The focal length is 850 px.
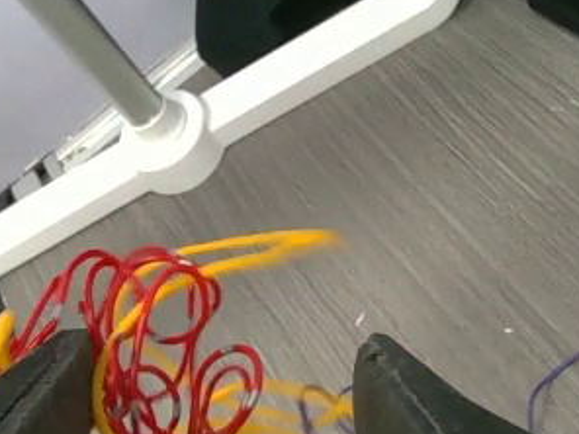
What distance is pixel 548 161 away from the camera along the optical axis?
410 mm

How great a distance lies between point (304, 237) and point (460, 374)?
0.114m

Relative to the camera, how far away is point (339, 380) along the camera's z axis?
1.292 ft

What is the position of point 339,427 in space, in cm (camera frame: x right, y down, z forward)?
(2.2, 9.5, 38.3)

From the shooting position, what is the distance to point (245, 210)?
47.0 cm

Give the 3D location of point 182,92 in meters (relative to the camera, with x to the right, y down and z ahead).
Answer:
(-0.063, -0.072, 0.495)

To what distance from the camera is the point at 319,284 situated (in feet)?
1.396

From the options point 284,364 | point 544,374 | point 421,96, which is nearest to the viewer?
point 544,374

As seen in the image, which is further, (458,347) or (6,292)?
(6,292)

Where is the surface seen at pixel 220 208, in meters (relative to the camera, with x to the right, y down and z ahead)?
(-0.040, -0.005, 0.478)

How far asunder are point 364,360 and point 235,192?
0.352 metres

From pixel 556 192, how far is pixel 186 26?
32.6cm

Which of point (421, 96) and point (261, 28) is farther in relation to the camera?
point (261, 28)

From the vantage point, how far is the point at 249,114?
0.486 metres

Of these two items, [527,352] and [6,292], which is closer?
[527,352]

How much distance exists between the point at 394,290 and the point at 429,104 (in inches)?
4.27

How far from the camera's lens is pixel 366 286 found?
0.414m

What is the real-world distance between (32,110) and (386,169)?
0.960 ft

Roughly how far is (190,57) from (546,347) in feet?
1.043

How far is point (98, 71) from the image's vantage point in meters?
0.435

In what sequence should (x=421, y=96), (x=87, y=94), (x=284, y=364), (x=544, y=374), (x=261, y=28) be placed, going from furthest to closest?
(x=87, y=94), (x=261, y=28), (x=421, y=96), (x=284, y=364), (x=544, y=374)

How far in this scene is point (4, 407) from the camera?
0.102 m

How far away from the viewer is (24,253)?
1.681 feet
